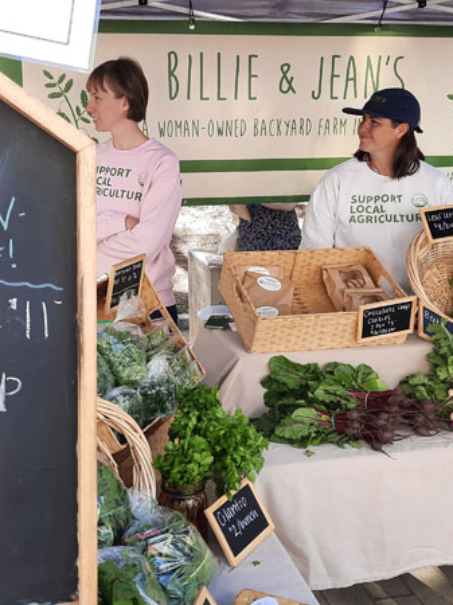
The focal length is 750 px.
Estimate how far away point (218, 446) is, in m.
1.941
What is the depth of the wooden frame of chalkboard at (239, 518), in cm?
185.0
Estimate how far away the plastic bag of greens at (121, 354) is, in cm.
223.2
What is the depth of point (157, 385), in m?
2.186
